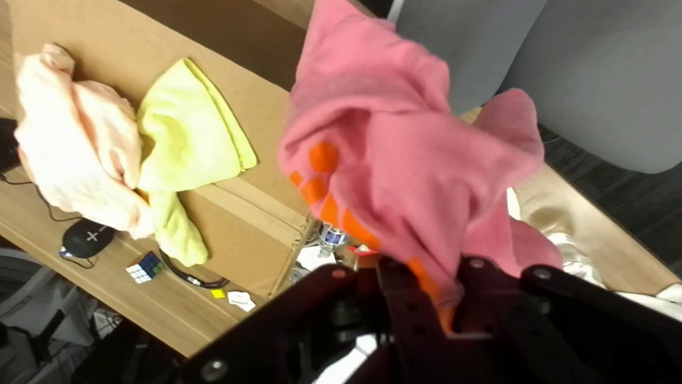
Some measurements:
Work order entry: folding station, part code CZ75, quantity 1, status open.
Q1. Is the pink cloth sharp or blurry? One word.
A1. Blurry

Q2. Point (53,116) is how far from the camera in centimetres? Roughly is fine. Tell me briefly.
A2. 51 cm or so.

Q3. Quick one: the pink t-shirt seen at (394,160) or point (79,100), which is farther out from the camera? Tell me briefly.
A3. It would be point (79,100).

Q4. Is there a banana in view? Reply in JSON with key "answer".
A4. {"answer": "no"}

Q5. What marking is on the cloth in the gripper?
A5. Orange printed shapes

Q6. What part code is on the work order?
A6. CZ75

